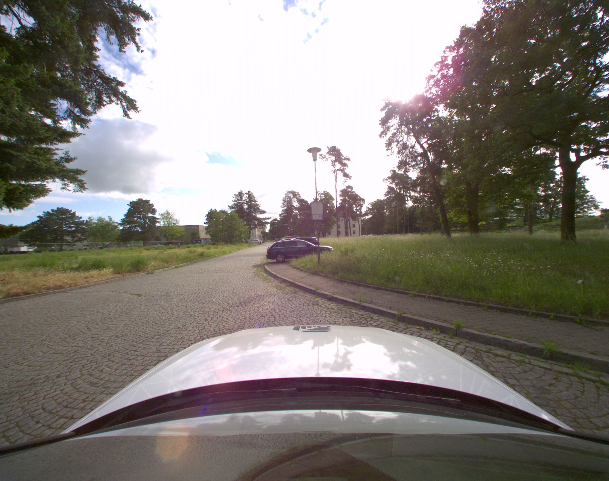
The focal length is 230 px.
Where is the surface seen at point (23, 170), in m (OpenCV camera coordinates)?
(-10.13, -2.41, 8.10)

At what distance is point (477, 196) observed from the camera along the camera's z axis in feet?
92.3

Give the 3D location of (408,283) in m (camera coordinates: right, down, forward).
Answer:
(2.62, 1.14, 6.01)

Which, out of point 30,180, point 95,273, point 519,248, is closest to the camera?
point 30,180

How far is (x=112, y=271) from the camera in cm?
1118

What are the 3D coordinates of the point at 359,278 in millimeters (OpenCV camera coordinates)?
(1588, 1217, 7185)

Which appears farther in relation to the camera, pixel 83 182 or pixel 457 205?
pixel 457 205

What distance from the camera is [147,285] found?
825cm

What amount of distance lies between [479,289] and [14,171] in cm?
1411

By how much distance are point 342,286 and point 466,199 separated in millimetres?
30121

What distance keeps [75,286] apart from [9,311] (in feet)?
11.5

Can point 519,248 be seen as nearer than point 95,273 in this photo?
No

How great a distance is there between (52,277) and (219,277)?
6441 millimetres

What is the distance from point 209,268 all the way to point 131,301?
277 inches

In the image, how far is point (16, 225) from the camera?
347 inches

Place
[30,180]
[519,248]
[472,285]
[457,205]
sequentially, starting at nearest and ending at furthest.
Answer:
[472,285]
[30,180]
[519,248]
[457,205]

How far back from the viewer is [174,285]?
7.98 meters

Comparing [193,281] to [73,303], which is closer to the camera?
[73,303]

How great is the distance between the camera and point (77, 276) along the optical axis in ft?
33.6

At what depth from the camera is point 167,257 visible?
16838mm

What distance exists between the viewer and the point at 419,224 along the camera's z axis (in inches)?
1183

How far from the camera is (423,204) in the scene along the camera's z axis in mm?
28485

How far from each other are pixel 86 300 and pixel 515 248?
669 inches
